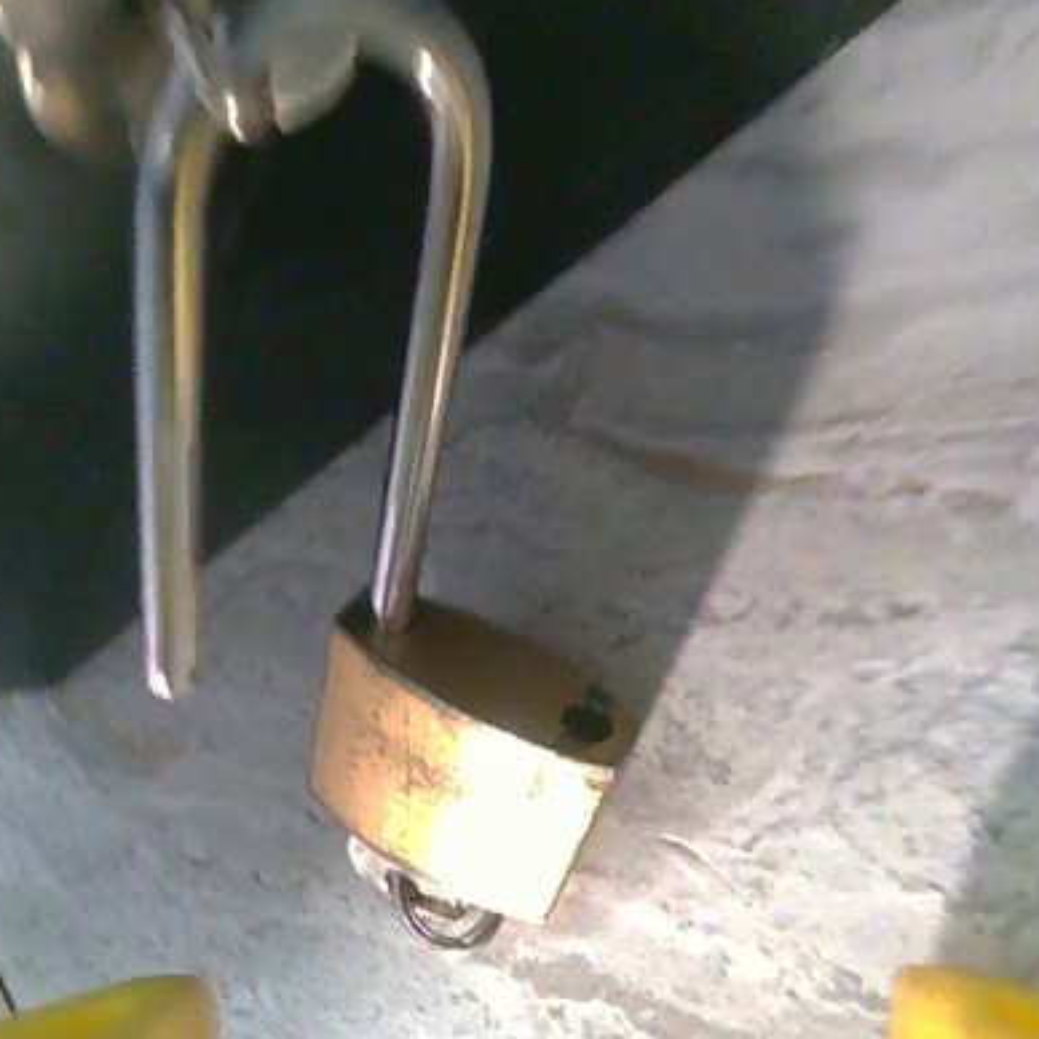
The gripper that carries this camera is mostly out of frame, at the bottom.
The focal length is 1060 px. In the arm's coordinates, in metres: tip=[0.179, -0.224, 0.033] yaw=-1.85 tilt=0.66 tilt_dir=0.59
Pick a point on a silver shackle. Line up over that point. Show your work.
Silver shackle: at (263, 60)
Going straight down, the gripper lands at: (642, 963)
Error right in the picture: about 0.000 m
Error up in the picture: about 0.071 m
Picture right, in the arm's axes = (cos(yaw), sin(yaw)) = (cos(-1.85), sin(-1.85)) = (-0.276, -0.961)
Picture up, in the arm's axes = (-sin(yaw), cos(yaw)) = (0.961, -0.276)
Move = error right * picture right + error up * picture up = 0.000 * (-0.276, -0.961) + 0.071 * (0.961, -0.276) = (0.068, -0.020) m
Goal = tip + move = (0.179, -0.224) + (0.068, -0.020) = (0.247, -0.244) m
Distance to move = sqrt(0.068^2 + (-0.020)^2) = 0.071 m
Already lined up (within 0.02 m)? 0.071 >= 0.02, so no
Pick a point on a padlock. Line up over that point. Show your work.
Padlock: at (472, 753)
Going straight down, the gripper lands at: (642, 963)
Error right in the picture: about -0.007 m
Error up in the picture: about 0.024 m
Picture right, in the arm's axes = (cos(yaw), sin(yaw)) = (cos(-1.85), sin(-1.85)) = (-0.276, -0.961)
Picture up, in the arm's axes = (-sin(yaw), cos(yaw)) = (0.961, -0.276)
Move = error right * picture right + error up * picture up = -0.007 * (-0.276, -0.961) + 0.024 * (0.961, -0.276) = (0.025, 0.000) m
Goal = tip + move = (0.179, -0.224) + (0.025, 0.000) = (0.204, -0.224) m
Distance to move = sqrt(0.025^2 + 0.000^2) = 0.025 m
Already lined up (within 0.02 m)? 0.025 >= 0.02, so no
